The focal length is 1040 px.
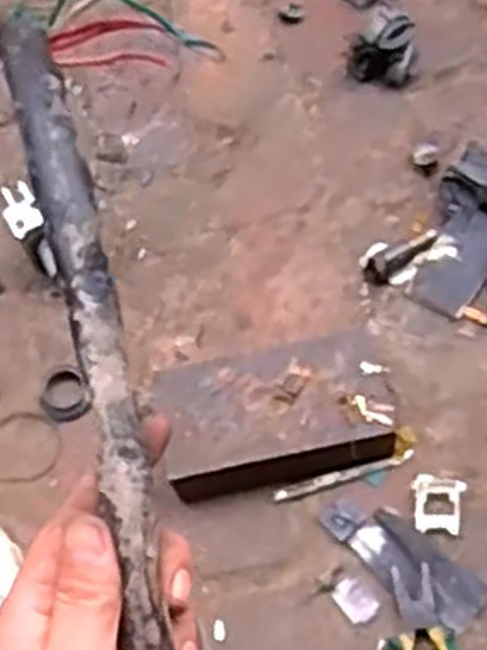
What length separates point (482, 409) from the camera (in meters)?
1.016

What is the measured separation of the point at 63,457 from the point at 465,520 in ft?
1.339

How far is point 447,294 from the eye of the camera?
1.066 m

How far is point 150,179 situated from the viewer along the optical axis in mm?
1187

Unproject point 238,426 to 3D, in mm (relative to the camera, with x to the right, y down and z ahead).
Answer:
(-5, 97, 980)

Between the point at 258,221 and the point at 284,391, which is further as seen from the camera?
the point at 258,221

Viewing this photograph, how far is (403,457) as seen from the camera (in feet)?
3.285

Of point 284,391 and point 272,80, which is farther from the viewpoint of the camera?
point 272,80

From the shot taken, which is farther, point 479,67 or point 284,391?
point 479,67

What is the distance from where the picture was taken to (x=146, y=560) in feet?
1.091

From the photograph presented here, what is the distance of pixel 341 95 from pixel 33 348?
0.436 m

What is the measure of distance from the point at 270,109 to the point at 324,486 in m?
0.438

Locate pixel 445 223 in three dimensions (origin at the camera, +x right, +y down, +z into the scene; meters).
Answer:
(0.209, -0.102, 1.094)

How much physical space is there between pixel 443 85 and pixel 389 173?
0.118 meters

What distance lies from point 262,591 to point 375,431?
0.609 ft

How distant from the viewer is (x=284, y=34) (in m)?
1.224

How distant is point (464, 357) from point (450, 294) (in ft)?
0.218

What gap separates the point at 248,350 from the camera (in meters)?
1.079

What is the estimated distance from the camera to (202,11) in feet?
4.044

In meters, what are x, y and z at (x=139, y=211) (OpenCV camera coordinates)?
(-0.113, -0.121, 1.174)

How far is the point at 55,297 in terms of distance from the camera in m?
1.141
